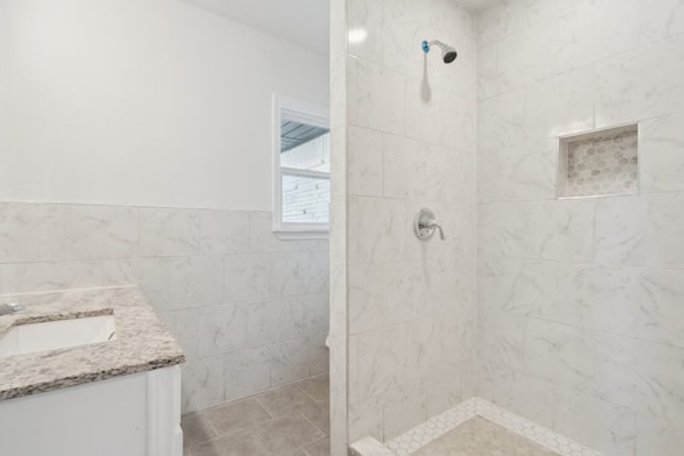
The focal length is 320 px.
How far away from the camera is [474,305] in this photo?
2067mm

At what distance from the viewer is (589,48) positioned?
5.40 feet

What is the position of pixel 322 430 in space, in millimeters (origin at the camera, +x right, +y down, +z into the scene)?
(-122, 1192, 1792)

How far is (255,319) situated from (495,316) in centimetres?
160

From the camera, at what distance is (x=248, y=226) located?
88.1 inches

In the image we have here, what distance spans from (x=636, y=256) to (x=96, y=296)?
258cm

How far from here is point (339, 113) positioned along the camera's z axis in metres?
1.53

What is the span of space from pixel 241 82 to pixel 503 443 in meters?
2.70

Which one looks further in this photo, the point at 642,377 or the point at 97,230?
the point at 97,230

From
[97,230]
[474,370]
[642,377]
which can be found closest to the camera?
[642,377]

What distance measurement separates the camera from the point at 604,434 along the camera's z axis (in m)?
1.53

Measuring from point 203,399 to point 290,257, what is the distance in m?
1.12

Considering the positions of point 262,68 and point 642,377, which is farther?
point 262,68

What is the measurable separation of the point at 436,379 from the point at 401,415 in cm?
32

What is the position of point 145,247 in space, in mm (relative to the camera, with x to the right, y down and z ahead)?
(-1194, 118, 1846)

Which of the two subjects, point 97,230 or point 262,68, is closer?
point 97,230

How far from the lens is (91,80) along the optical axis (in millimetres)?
1737

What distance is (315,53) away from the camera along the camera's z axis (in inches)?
103

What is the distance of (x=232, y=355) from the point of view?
2.12 metres

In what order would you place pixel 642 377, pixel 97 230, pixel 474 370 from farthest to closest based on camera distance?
pixel 474 370 → pixel 97 230 → pixel 642 377

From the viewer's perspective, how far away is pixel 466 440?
165cm

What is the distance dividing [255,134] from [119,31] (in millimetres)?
929

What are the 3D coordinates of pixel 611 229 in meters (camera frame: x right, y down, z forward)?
(1.25, 0.01, 1.55)
